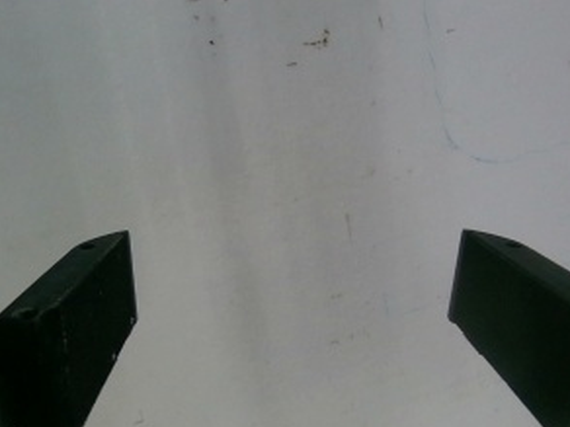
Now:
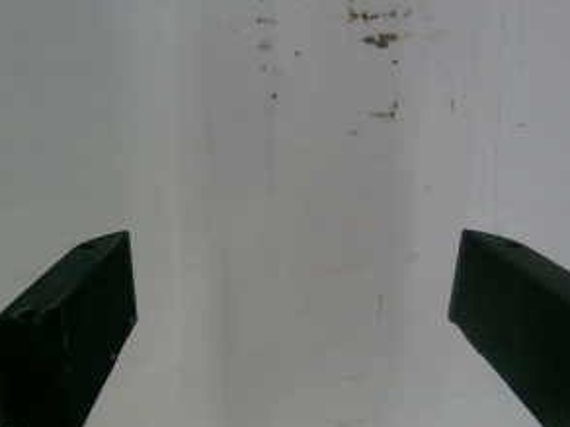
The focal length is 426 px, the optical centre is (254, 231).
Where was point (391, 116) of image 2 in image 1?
[324, 42]
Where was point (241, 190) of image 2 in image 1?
[197, 135]
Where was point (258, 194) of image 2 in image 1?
[214, 136]
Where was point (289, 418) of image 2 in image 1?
[284, 343]
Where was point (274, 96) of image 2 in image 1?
[211, 42]
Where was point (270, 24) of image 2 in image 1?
out of view
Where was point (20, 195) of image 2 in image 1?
out of view
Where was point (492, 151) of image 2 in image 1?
[428, 59]
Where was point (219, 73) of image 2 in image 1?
[157, 29]
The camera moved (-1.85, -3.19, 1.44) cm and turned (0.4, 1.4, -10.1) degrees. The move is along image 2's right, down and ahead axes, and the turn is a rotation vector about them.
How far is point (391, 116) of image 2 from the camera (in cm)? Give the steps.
In image 1: (324, 42)
Lens distortion: small
Corrected for the turn = (324, 42) rotated by (-0.4, -1.4, 10.1) degrees = (345, 61)
Shift in y = 61 - 116 = -55 px
Pixels from centre = 61 - 231 = -170 px
Depth = (focal length * move down - pixels from centre * move ahead) / shift = (426 * (-3.19) - (-170) * 1.44) / (-55) = (-1358.94 - (-244.8)) / (-55) = -1114.14 / (-55) = 20.3 cm
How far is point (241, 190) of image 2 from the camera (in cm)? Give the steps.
In image 1: (197, 135)
Lens distortion: small
Corrected for the turn = (197, 135) rotated by (-0.4, -1.4, 10.1) degrees = (204, 128)
Shift in y = 128 - 190 = -62 px
Pixels from centre = 128 - 231 = -103 px
Depth = (focal length * move down - pixels from centre * move ahead) / shift = (426 * (-3.19) - (-103) * 1.44) / (-62) = (-1358.94 - (-148.32)) / (-62) = -1210.62 / (-62) = 19.5 cm
